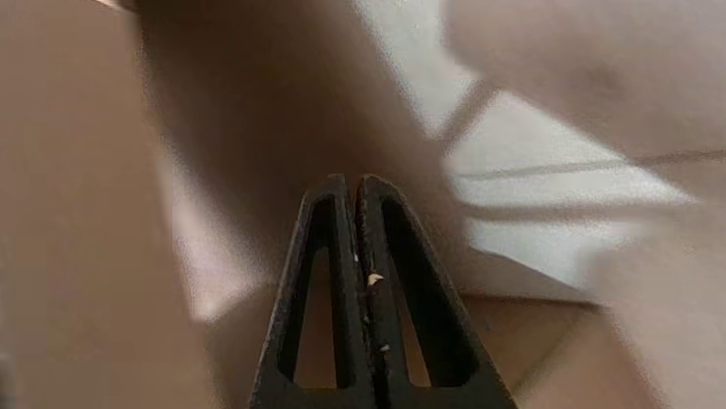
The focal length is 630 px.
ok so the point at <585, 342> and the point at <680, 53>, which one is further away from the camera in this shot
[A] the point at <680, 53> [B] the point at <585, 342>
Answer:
B
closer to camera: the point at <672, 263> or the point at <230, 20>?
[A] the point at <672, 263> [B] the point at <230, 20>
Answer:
A
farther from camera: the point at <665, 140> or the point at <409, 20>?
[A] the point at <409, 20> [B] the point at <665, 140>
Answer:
A
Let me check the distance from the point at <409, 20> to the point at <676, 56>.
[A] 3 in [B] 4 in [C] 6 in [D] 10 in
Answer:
A
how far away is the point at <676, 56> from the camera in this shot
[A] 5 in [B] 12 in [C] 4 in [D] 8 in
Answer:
A
